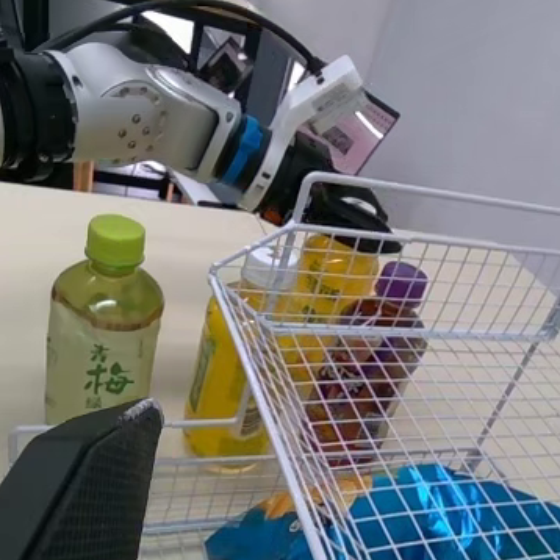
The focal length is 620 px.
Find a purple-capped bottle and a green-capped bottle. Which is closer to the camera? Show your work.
Purple-capped bottle: at (365, 369), depth ≈ 37.7 cm
Green-capped bottle: at (108, 302), depth ≈ 31.5 cm
Compare the depths: 31.5 < 37.7
Closer to the camera: green-capped bottle
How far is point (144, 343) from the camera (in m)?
0.338
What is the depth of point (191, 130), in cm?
36.4
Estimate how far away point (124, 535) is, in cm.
8.2
